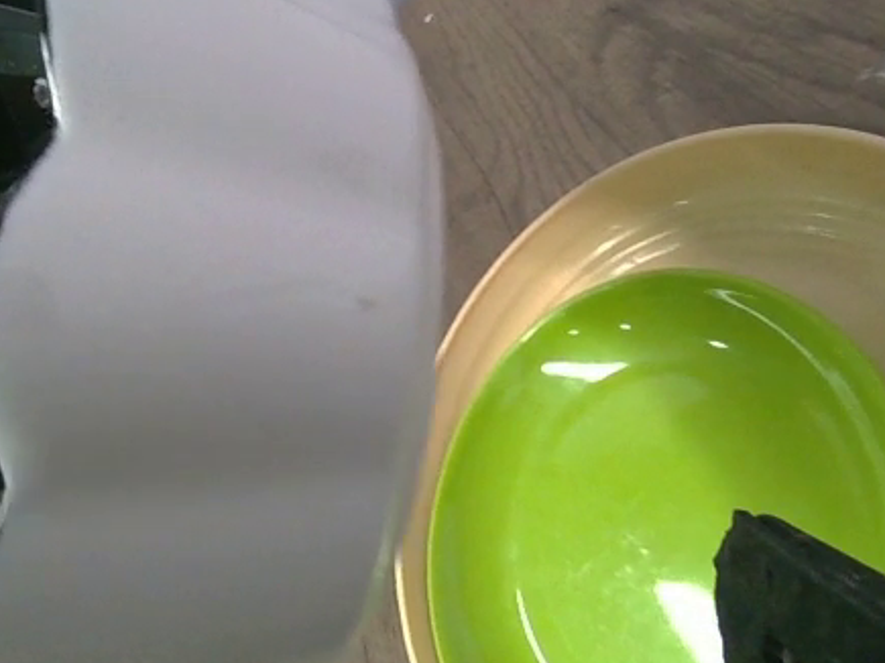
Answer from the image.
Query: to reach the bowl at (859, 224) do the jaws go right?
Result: yes
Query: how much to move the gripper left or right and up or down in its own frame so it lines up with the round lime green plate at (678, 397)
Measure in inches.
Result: right: 3.7 inches, then down: 2.2 inches
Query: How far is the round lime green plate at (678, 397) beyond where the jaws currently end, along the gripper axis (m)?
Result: 0.119 metres
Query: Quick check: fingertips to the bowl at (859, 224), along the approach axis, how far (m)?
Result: 0.110 metres
